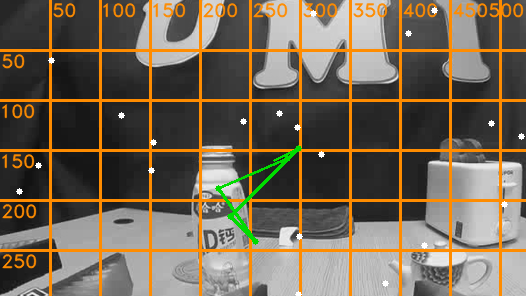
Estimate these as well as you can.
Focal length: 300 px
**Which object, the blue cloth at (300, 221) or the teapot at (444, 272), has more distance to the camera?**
The blue cloth

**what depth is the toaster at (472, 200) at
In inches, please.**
14.7 inches

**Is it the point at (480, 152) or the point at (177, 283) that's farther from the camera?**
The point at (480, 152)

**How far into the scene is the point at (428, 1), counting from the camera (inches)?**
24.7 inches

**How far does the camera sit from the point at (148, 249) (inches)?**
19.0 inches

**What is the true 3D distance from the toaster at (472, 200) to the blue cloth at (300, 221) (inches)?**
13.6 inches

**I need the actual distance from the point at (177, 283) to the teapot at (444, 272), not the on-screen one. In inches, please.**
12.9 inches

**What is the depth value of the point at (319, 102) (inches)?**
26.5 inches

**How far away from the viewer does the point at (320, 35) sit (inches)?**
26.7 inches

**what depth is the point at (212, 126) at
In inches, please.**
29.1 inches

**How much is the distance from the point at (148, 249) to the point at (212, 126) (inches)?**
15.0 inches

